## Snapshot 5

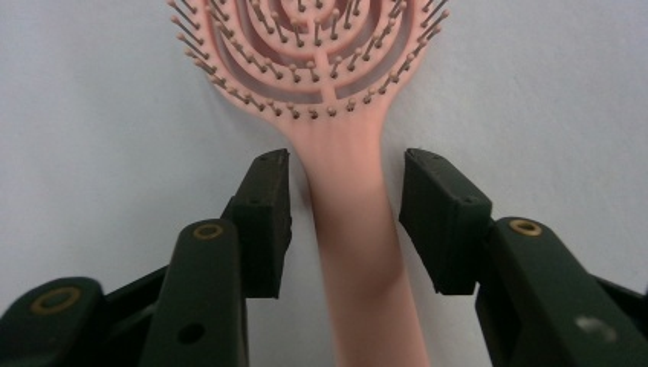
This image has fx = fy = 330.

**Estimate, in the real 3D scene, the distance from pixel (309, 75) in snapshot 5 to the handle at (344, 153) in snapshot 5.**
0.023 metres

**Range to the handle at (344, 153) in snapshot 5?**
0.090 metres

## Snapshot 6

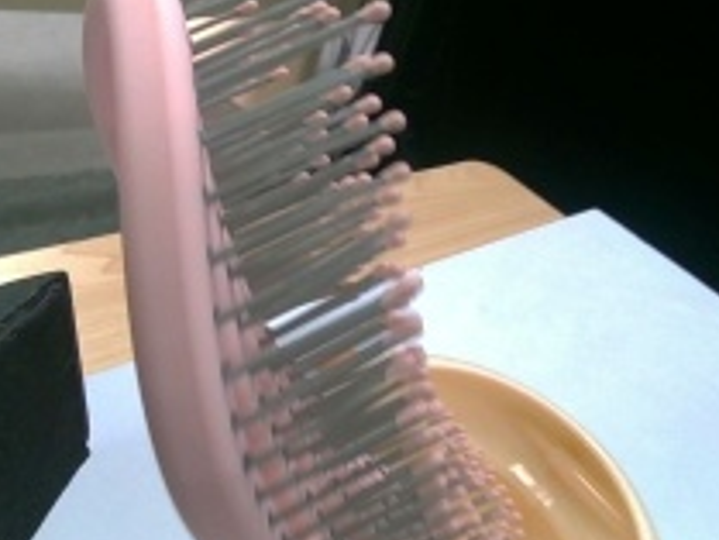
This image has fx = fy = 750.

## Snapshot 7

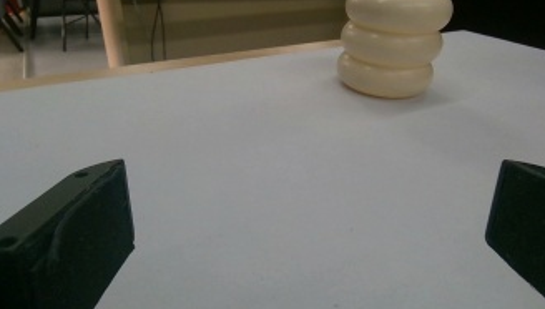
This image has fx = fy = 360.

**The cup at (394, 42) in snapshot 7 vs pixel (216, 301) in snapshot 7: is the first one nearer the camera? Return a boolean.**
False

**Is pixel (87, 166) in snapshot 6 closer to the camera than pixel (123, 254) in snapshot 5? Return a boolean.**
False

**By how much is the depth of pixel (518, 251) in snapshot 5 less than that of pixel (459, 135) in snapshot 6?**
1.402 metres

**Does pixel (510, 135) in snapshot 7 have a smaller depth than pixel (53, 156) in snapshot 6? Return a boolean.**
True

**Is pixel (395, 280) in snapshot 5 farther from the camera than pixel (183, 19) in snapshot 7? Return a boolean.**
False

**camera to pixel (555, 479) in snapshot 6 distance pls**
0.195 metres

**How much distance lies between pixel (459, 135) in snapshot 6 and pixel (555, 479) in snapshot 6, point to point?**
1.317 metres

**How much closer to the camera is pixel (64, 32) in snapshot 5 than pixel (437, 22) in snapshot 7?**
0.238 metres

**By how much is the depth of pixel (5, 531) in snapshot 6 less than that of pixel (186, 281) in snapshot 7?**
0.095 metres

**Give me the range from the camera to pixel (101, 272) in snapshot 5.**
0.115 metres

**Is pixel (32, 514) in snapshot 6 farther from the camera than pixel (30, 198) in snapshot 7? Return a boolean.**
False

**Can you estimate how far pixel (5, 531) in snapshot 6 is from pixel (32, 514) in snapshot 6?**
0.005 metres

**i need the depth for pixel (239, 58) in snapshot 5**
0.088 metres

